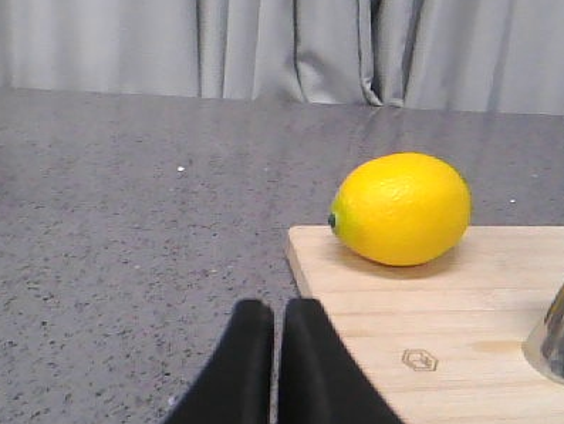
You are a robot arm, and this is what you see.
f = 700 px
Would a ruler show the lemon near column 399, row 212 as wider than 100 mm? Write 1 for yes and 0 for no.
0
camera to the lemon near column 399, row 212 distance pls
38.8 cm, roughly.
